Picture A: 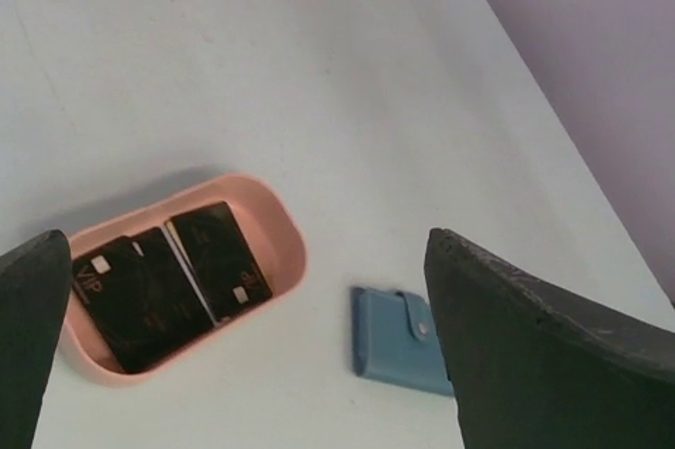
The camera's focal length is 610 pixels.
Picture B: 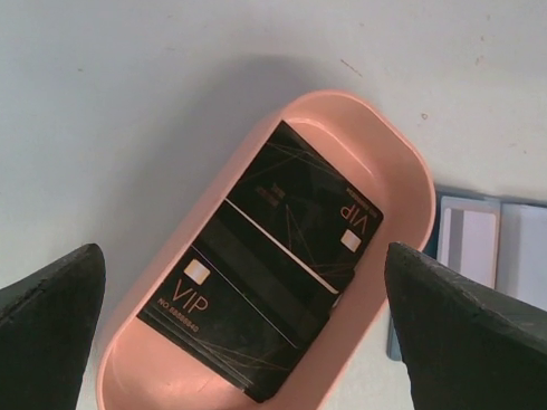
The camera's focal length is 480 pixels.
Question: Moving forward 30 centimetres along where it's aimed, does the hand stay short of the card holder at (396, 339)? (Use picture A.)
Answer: no

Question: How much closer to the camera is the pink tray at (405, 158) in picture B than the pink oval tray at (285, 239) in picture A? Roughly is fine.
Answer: 23 centimetres

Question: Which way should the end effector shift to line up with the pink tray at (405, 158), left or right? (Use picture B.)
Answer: right

